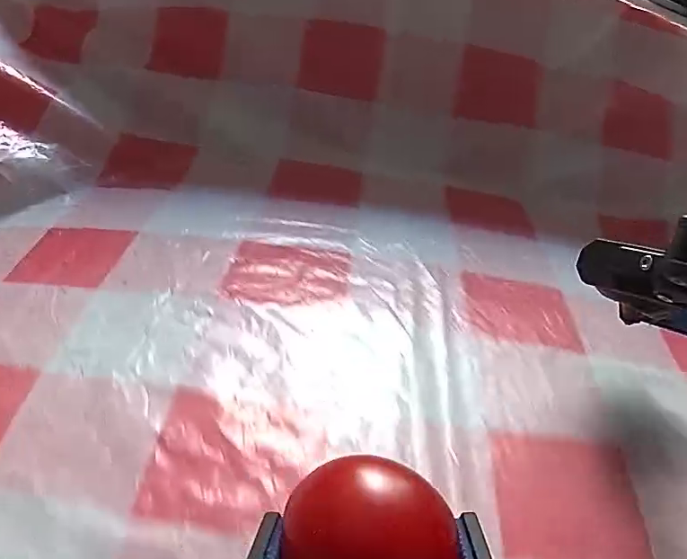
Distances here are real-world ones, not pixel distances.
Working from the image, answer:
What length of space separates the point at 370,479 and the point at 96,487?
0.100 meters

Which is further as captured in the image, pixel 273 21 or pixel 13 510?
pixel 273 21

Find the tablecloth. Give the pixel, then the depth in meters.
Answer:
(101, 302), 0.229 meters

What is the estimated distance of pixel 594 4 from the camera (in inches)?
13.85

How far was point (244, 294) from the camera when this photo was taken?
0.799 ft

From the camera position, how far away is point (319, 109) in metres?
0.380

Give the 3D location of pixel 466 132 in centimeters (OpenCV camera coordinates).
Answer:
(8.5, -10.7, 38.0)

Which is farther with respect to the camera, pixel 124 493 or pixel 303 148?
pixel 303 148

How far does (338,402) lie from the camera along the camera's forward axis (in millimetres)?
193

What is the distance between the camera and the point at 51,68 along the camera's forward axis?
0.353 m

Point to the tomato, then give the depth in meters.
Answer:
(368, 546), 0.088 meters

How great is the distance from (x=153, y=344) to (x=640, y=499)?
195 millimetres

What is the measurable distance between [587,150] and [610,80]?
60mm

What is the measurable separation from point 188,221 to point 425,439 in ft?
0.602

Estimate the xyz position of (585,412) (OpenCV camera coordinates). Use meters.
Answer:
(0.098, 0.051, 0.203)

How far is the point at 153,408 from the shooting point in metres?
0.181

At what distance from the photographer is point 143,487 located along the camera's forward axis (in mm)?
153

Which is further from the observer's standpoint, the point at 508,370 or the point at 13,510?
the point at 508,370

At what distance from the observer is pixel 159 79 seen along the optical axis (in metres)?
0.373
